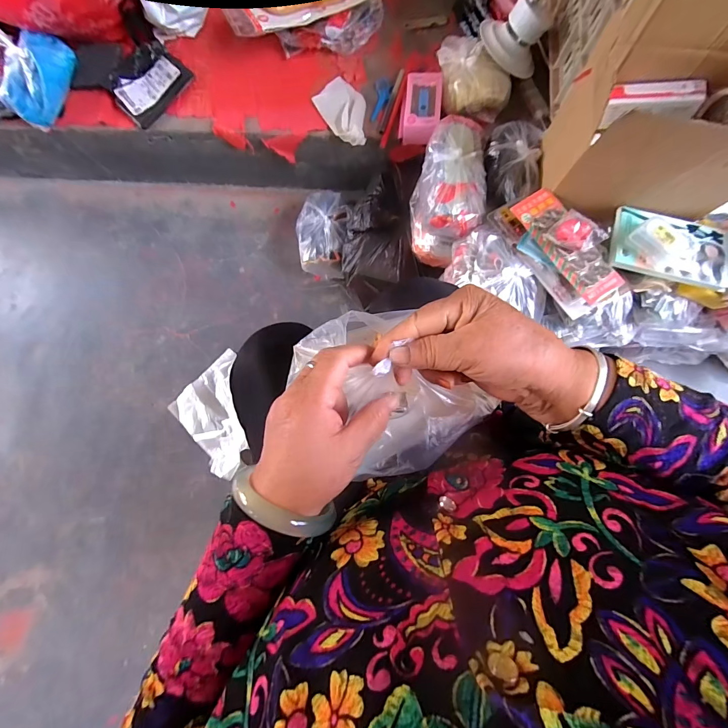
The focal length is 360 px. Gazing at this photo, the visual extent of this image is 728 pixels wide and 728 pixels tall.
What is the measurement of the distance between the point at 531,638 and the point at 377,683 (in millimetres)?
67

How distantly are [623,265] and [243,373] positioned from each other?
1.845ft

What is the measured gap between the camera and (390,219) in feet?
2.217

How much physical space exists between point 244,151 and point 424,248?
0.442m

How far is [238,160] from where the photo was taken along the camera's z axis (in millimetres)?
787

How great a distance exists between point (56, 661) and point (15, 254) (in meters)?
0.982

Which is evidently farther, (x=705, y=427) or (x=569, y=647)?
(x=705, y=427)

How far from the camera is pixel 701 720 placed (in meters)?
0.110

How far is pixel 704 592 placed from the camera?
0.459 ft

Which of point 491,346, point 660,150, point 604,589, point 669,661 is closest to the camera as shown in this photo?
point 669,661

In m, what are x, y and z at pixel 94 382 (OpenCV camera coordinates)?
(-0.647, 0.046, 0.853)

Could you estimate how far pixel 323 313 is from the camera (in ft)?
2.751

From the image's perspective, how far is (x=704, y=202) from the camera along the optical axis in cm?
48.8

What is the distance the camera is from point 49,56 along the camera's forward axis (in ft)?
2.253

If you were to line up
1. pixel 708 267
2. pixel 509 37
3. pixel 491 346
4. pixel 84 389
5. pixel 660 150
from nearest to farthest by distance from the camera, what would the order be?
pixel 491 346 < pixel 660 150 < pixel 708 267 < pixel 509 37 < pixel 84 389

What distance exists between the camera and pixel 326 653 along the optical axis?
17.5 centimetres

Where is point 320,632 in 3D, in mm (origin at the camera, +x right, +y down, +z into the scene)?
(-23, 140, 185)

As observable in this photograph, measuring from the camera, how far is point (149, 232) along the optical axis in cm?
88.2

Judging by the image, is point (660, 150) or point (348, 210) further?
point (348, 210)

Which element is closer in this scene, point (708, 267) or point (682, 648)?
point (682, 648)

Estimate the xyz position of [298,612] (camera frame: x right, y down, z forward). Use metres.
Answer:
(-0.037, 0.140, 0.200)

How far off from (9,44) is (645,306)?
1.250 meters

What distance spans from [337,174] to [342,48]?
0.719 feet
